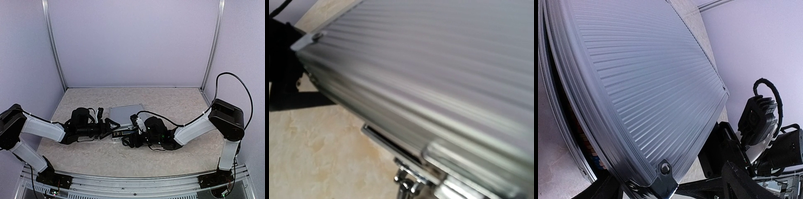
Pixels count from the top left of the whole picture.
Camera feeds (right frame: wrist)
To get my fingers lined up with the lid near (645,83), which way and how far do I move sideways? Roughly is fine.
Best guess: 2 centimetres to the left.
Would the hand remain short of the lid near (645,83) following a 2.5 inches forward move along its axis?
No
